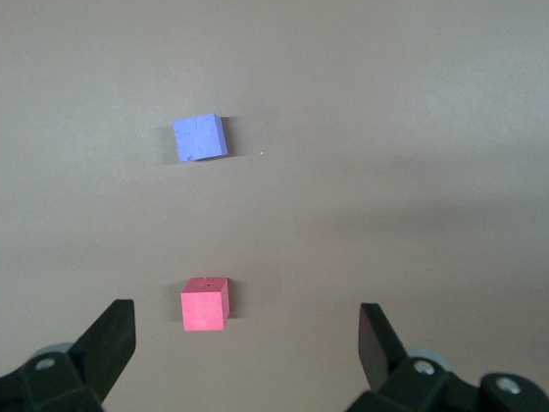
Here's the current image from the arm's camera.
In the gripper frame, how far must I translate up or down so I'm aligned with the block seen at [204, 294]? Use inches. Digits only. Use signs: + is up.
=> -5.4
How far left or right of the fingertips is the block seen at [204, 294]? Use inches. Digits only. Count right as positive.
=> -3.5
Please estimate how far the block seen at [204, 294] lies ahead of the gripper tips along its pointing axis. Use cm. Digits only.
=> 37.7
